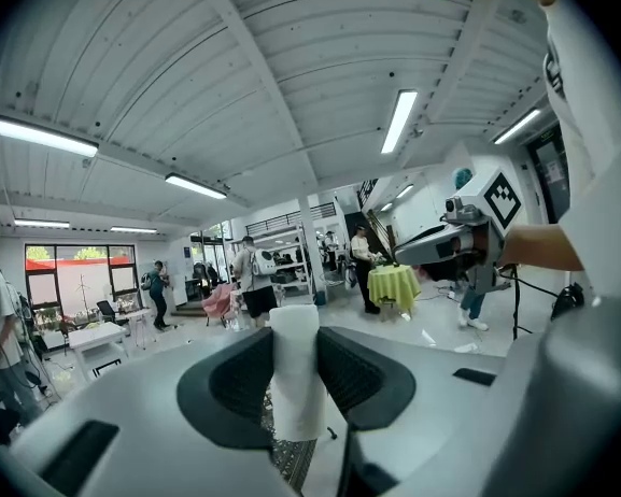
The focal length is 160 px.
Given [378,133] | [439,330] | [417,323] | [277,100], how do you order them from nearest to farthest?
[277,100], [439,330], [417,323], [378,133]

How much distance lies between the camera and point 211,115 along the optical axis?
4.225 ft

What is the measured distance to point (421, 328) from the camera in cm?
170.8

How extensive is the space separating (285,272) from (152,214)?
355.9 centimetres

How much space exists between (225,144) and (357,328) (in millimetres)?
3181

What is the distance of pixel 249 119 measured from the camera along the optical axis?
60.87 inches

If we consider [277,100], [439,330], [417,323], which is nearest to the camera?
[277,100]

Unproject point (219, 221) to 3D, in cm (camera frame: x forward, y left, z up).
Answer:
(416.5, 258.9, 78.6)

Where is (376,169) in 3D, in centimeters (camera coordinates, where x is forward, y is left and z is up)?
(352.1, -157.6, 186.7)

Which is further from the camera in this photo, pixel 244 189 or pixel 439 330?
pixel 244 189

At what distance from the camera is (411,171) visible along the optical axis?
348.2cm

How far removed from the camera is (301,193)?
12.571 ft

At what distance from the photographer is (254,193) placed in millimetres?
3649

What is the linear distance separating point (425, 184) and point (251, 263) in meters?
5.385

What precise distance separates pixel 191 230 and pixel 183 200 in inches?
63.10

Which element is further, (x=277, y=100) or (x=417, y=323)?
(x=417, y=323)

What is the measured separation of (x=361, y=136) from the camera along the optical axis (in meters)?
2.165

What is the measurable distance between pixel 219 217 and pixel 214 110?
133.15 inches

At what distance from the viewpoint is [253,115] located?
1499mm

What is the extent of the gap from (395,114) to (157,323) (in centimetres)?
599.7

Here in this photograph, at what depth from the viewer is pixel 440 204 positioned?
12.976 feet

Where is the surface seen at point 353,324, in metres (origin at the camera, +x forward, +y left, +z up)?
(2.326, -0.666, -1.155)
